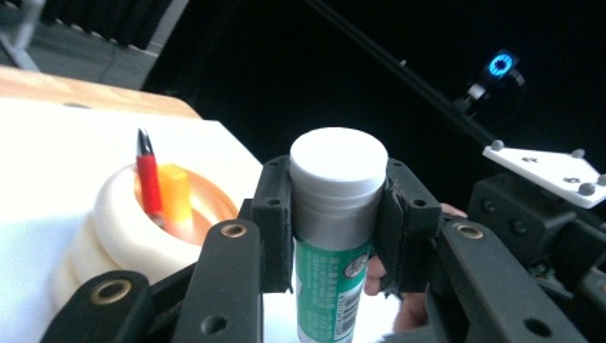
From where this photo was taken, how far away is the point at column 159, row 172 (inches)? Digits only.
Answer: 8.1
ok so the tape roll seen at column 107, row 230 and the glue stick seen at column 332, row 236, which one is further away from the camera in this shot
Answer: tape roll
Would you say the red pen seen at column 149, row 177 or the point at column 77, row 67 is farther from the camera?
Answer: point at column 77, row 67
Taking depth into account, what's the distance between the glue stick seen at column 332, row 236 and the point at column 159, row 172 (inches)? Digits only.
Answer: 6.2
Please verify whether the lens is less than 30 inches from the point at column 287, row 80. Write 1 for yes and 0 for no.
Answer: 0
If you measured from the camera, how much farther would the point at column 468, row 76 be than the point at column 17, row 220 (inches)? Digits only.
Answer: 31.6
how far is the red pen seen at column 149, row 177 from the point at column 287, row 80 in real life
Use inches. Digits only.
Answer: 44.3
Given the point at column 296, row 213 and the point at column 219, row 242, return the one closer to the camera.
Answer: point at column 219, row 242
